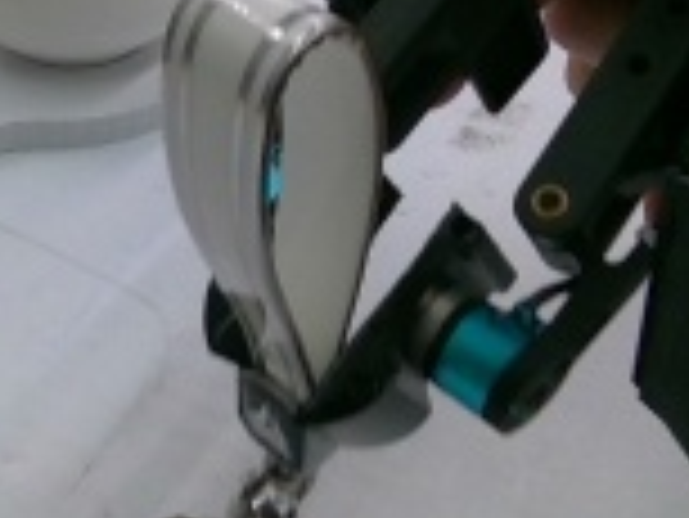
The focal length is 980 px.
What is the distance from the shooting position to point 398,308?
0.489 ft

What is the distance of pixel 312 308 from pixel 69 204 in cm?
26.2

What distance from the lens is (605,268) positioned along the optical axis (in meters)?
0.15

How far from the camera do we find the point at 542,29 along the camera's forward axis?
0.19 metres

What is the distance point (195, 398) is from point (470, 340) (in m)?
0.19

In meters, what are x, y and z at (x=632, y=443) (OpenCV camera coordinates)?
(0.091, 0.059, 0.347)

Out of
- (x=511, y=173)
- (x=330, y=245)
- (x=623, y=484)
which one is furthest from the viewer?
(x=511, y=173)

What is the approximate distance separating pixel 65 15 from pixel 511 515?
0.805ft

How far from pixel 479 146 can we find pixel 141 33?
6.26 inches

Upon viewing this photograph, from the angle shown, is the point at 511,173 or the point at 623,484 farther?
the point at 511,173

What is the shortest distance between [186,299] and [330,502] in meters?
0.09

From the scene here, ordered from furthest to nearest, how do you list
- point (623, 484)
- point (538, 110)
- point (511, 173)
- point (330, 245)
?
point (538, 110) → point (511, 173) → point (623, 484) → point (330, 245)

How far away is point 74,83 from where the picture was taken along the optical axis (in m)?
0.41

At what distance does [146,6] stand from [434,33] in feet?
0.83

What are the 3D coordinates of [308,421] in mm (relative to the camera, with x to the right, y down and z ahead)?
(-6, 24, 151)

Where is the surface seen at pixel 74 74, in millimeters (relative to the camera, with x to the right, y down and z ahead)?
(-120, -82, 419)

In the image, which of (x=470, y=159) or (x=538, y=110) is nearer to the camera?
(x=470, y=159)

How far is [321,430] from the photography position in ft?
0.50

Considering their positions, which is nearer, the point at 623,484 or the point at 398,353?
the point at 398,353

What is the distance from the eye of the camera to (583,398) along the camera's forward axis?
357 millimetres

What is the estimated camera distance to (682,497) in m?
0.34

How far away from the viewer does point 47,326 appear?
334 millimetres

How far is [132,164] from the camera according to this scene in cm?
40.3
